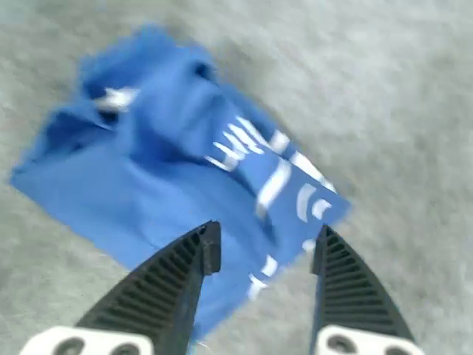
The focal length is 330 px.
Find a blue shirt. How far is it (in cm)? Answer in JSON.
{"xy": [171, 171], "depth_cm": 19.0}
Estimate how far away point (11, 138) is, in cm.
19.3
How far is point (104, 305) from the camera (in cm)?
8.5
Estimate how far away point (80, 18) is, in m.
0.174
